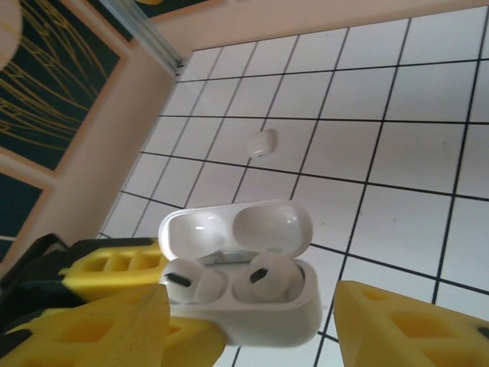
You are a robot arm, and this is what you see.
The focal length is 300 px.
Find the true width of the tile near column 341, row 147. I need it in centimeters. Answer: 9.1
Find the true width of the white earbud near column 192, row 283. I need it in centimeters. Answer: 1.4
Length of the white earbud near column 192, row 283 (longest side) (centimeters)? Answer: 2.2
